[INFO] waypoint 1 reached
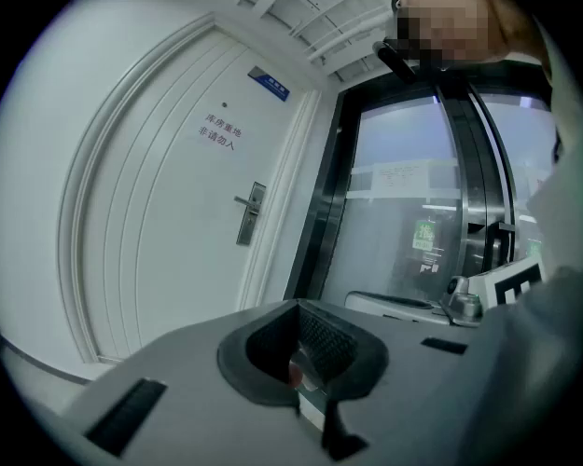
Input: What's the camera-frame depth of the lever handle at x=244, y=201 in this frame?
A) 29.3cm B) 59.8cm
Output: B
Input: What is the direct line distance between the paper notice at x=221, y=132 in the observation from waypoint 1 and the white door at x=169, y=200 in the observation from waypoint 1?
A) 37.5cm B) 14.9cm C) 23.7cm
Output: A
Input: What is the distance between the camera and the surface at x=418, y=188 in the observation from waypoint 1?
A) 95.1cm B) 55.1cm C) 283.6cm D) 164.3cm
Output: B
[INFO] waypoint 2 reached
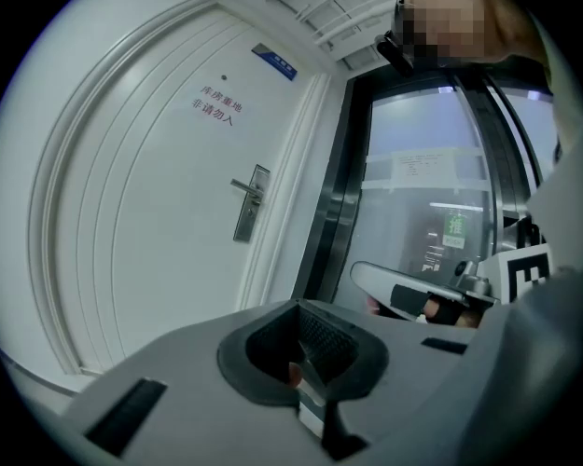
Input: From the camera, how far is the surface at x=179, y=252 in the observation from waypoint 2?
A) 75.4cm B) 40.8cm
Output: B
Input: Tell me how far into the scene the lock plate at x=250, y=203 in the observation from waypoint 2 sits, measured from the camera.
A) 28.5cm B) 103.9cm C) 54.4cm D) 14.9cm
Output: C
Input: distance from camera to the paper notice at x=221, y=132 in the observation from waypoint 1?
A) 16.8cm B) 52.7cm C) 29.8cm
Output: B
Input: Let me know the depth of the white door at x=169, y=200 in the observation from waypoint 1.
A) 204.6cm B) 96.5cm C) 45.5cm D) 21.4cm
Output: C
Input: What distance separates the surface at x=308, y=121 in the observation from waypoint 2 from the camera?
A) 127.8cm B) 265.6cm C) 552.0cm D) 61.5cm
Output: D
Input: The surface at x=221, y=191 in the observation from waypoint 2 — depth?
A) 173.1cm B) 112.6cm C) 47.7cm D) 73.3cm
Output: C
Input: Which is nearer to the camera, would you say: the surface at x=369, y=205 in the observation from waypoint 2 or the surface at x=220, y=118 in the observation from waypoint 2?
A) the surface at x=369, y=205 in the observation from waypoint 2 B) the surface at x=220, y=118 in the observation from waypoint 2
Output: B
